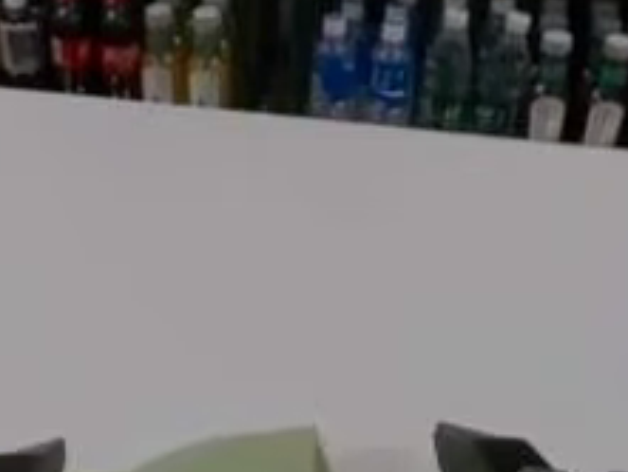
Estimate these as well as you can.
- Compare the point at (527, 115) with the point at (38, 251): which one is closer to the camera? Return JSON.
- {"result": "point at (38, 251)"}
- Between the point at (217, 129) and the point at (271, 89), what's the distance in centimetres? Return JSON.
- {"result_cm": 77}
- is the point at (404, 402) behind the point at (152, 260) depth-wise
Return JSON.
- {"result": false}
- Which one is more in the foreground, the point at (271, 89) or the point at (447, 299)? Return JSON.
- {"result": "point at (447, 299)"}
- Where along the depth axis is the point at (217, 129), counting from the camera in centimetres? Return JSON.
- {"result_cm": 58}
